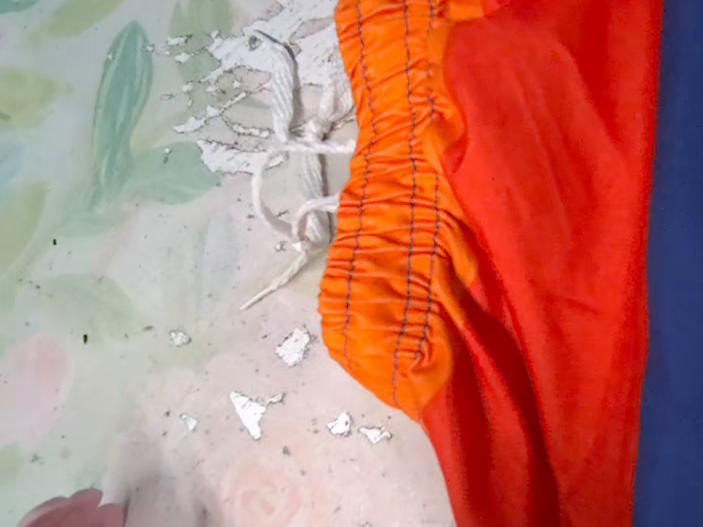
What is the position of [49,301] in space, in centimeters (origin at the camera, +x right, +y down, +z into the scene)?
(-10.5, 1.3, 20.7)

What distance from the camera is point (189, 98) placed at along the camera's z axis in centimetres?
20.4

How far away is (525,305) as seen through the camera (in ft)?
0.38

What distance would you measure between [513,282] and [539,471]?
41mm

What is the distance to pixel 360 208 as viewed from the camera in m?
0.14

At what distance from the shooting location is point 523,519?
11.3 centimetres

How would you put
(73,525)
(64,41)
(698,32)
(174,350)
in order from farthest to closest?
(64,41), (174,350), (73,525), (698,32)

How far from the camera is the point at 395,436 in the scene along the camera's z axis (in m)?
0.15

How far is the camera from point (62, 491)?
189 mm

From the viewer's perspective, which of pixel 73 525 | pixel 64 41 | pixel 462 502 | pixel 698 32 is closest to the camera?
pixel 698 32

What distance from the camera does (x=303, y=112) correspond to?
187 mm

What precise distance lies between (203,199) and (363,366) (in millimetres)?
90

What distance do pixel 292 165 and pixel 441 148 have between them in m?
0.07

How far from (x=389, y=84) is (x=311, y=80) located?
5.2cm

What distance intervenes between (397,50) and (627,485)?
0.373 feet

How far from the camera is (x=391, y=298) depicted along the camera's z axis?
0.13 metres

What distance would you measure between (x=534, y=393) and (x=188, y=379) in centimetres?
11.4

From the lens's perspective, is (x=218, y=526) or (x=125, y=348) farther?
(x=125, y=348)

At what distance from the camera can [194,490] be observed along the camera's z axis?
0.568 feet

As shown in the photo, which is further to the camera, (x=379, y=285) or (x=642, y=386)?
(x=379, y=285)

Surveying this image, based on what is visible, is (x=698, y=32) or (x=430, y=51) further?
(x=430, y=51)

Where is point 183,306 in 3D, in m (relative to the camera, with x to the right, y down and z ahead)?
(-0.054, 0.014, 0.188)

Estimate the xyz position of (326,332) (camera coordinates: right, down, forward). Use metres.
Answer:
(-0.005, 0.018, 0.145)
